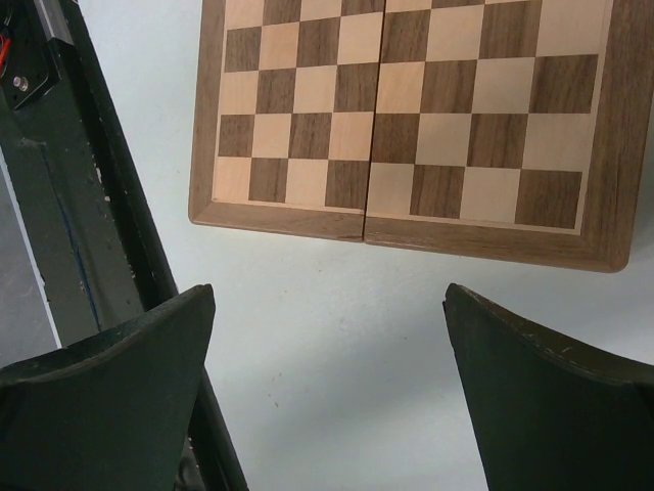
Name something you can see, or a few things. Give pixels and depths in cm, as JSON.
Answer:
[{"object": "bench", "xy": [337, 339], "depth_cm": 29.1}]

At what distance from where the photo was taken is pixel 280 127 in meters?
0.273

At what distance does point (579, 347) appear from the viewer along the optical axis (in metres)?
0.088

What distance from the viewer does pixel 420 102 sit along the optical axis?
0.237 metres

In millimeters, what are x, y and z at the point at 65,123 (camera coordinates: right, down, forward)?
(-258, -121, 383)

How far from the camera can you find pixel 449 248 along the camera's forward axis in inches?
9.24

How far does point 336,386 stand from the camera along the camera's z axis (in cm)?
29.3

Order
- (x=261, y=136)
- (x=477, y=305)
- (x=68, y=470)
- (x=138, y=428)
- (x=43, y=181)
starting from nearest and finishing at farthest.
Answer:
(x=68, y=470) < (x=138, y=428) < (x=477, y=305) < (x=261, y=136) < (x=43, y=181)

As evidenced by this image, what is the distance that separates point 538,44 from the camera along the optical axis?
21.3cm

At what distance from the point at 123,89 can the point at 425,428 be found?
378mm

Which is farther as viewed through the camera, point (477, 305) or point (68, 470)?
point (477, 305)

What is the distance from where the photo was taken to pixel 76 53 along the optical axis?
392mm

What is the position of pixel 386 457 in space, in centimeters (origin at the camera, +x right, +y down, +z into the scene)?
(3.9, 14.8, 28.1)

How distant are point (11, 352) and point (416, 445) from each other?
1.430 ft

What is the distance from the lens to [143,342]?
0.095 m

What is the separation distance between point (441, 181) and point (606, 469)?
0.186 meters

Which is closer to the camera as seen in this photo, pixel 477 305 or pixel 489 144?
pixel 477 305

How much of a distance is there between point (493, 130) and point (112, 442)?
0.223 metres
